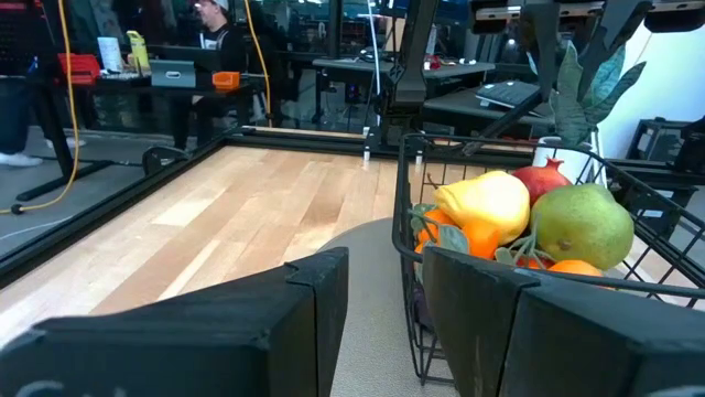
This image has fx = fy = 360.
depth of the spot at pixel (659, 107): 2.93 m
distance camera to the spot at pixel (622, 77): 0.57 m
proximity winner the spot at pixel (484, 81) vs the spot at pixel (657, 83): the spot at pixel (484, 81)
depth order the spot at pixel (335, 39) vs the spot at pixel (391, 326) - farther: the spot at pixel (335, 39)
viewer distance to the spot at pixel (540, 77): 0.33 m
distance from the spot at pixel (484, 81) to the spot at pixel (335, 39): 0.60 m
